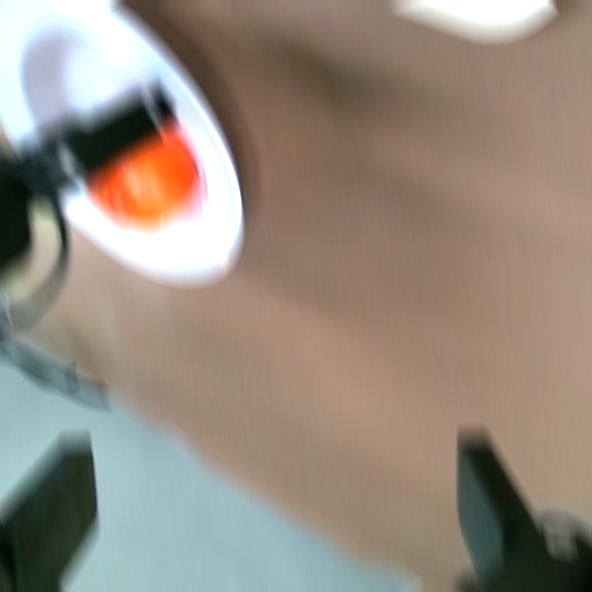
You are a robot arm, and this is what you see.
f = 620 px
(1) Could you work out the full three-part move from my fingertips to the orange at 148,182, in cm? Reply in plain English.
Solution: 9.2 cm to the left, 6.0 cm up and 22.4 cm forward from the fingertips.
